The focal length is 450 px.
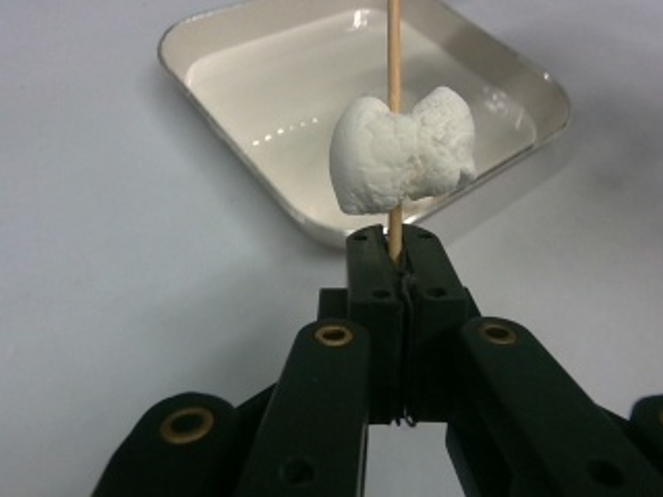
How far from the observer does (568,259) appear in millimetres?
176

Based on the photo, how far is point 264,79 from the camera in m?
0.218

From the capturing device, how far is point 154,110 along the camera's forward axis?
8.00 inches

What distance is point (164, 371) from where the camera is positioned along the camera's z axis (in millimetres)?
139

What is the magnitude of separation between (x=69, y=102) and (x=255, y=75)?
8.4cm

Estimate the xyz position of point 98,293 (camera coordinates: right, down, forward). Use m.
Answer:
(-0.078, 0.015, 0.152)

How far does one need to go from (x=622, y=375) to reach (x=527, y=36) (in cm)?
21.0

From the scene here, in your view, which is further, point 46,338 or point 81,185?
point 81,185

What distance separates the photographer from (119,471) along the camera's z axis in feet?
0.167

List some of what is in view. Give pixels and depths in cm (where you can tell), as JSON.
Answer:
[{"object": "white marshmallow", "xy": [405, 152], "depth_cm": 9.2}, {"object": "thin wooden skewer", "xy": [394, 63]}]

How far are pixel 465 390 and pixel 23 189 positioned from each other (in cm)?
17.8

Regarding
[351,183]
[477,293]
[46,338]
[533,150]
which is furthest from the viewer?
[533,150]

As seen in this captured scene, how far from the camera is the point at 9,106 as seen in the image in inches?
7.74

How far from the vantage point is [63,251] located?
0.522ft

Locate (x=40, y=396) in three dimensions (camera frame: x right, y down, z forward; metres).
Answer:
(-0.085, 0.043, 0.132)

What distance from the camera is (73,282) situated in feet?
0.501

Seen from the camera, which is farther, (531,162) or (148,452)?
(531,162)

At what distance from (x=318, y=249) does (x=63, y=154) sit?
11.2cm
